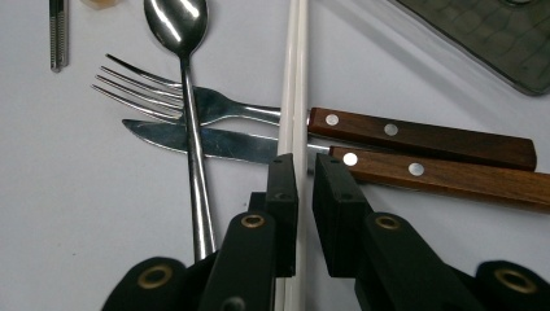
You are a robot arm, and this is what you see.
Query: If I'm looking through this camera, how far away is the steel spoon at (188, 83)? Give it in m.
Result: 0.151 metres.
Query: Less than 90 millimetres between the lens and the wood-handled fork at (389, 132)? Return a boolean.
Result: False
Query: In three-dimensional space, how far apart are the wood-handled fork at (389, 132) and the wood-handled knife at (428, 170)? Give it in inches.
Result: 0.9 inches.
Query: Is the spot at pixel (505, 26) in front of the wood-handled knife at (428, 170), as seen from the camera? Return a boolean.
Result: False
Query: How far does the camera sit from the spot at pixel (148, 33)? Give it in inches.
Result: 6.7 inches.
